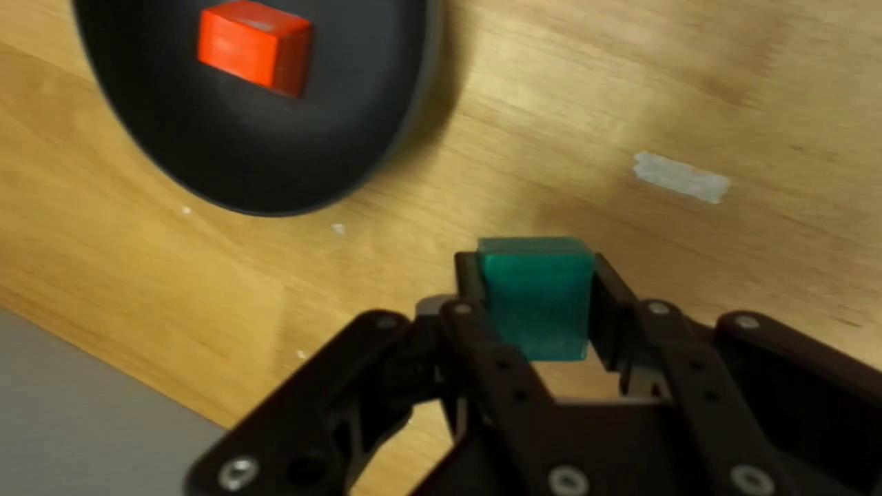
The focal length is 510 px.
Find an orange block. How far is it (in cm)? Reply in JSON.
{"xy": [241, 44], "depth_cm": 24.1}
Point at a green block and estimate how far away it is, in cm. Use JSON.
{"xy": [541, 304], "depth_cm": 15.2}
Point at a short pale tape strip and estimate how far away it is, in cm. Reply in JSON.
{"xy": [681, 178], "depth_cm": 22.9}
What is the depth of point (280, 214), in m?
0.239
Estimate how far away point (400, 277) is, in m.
0.292
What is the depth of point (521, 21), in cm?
23.1
